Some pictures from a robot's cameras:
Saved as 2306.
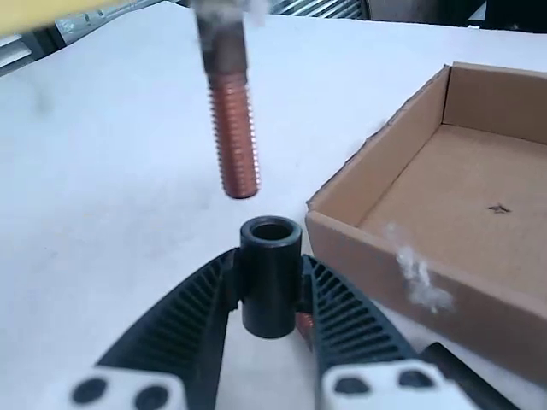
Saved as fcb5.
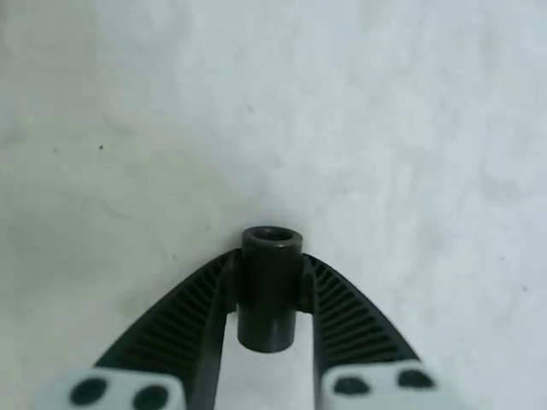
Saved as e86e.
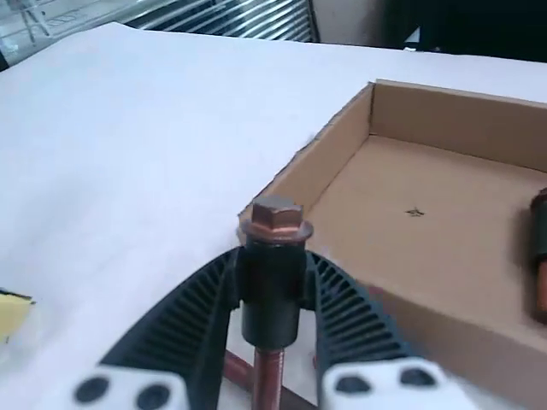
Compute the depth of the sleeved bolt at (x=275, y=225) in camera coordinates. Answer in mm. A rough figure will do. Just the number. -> 105
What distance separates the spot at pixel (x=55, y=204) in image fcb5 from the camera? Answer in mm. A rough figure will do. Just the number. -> 116
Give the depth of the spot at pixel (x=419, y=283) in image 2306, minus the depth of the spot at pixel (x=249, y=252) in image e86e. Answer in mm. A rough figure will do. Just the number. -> 23
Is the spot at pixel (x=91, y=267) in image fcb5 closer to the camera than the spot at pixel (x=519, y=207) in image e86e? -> Yes.
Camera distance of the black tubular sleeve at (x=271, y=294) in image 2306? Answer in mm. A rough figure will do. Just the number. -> 118
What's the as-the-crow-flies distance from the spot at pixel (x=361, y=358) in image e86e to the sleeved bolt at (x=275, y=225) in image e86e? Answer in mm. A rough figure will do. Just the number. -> 41
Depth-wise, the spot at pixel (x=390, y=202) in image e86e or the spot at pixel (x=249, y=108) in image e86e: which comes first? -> spot at pixel (x=390, y=202) in image e86e
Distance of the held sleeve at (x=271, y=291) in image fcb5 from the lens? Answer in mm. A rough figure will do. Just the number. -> 112
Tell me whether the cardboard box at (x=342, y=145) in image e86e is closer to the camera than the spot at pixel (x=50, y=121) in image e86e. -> Yes.
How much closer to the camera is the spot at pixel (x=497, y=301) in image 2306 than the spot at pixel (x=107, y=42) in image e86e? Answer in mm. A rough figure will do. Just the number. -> 434
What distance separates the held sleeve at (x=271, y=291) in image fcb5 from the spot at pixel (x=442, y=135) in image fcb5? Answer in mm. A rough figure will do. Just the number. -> 68
